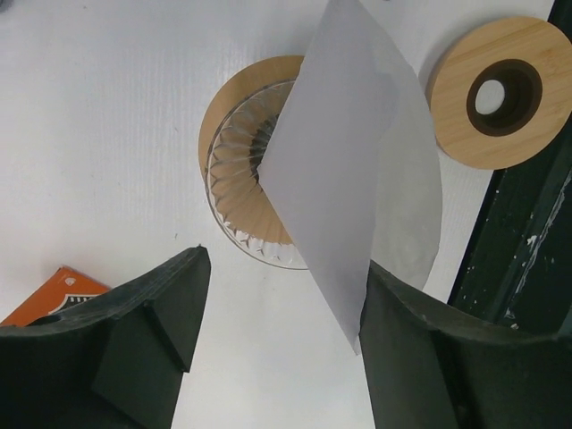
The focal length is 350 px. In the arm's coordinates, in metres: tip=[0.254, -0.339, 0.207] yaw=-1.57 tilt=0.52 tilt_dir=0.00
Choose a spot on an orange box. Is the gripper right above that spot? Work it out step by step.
Orange box: pixel (68, 288)
Where the gripper would land: (288, 160)
Error right in the image ≈ -0.221 m
Error up in the image ≈ -0.123 m
Image right, in the arm's axes = (cos(yaw), sin(yaw)) = (cos(-1.57), sin(-1.57)) = (0.001, -1.000)
Image up, in the arm's axes = (-sin(yaw), cos(yaw)) = (1.000, 0.001)
Move = error right * image right + error up * image up = -0.221 * (0.001, -1.000) + (-0.123) * (1.000, 0.001) = (-0.123, 0.221) m
Goal = tip + move = (0.254, -0.339) + (-0.123, 0.221) = (0.131, -0.118) m
Length of the move = sqrt((-0.123)^2 + 0.221^2) = 0.253 m
Lined up (within 0.02 m)? 0.253 >= 0.02, so no
